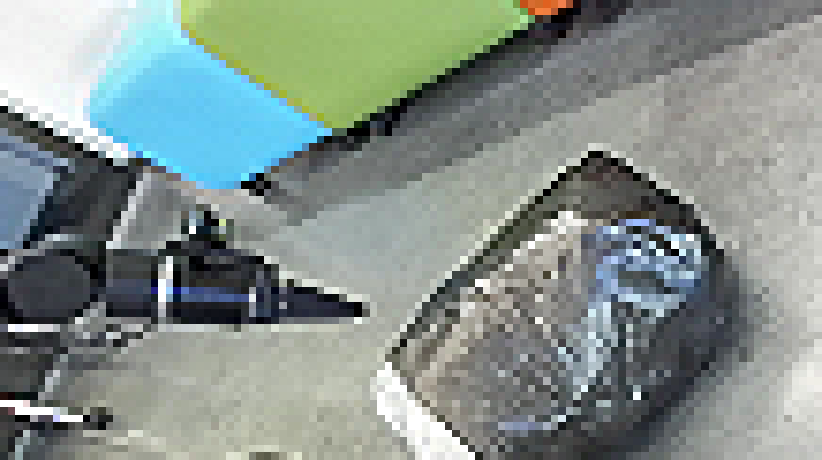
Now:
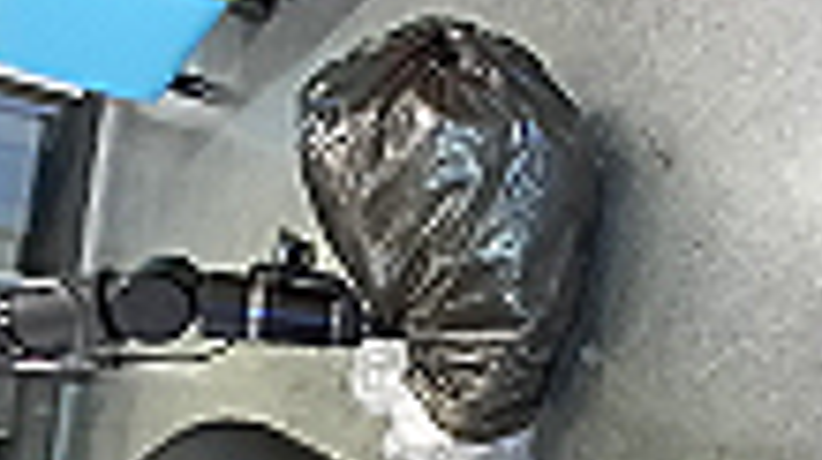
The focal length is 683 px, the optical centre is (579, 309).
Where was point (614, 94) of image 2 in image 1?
hidden
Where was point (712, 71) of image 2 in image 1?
[788, 295]
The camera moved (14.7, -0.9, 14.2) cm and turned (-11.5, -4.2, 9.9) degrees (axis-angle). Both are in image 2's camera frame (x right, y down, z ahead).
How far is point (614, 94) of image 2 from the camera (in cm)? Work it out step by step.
Match in image 1: hidden, so can't triangulate
Estimated depth ≈ 60.8 cm
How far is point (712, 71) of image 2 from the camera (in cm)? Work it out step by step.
Match in image 1: (788, 295)
Lens distortion: small
Without the rotation = (788, 295) rotated by (11.5, 4.2, -9.9) degrees = (833, 111)
Parallax in x = 833 - 712 = 121 px
Pixels from centre = 833 - 579 = 254 px
Depth = (focal length · move right - pixels from centre · move ahead) / parallax = (683 · 14.7 - 254 · 14.2) / 121 = (10040.1 - 3606.8) / 121 = 6433.3 / 121 = 53.2 cm
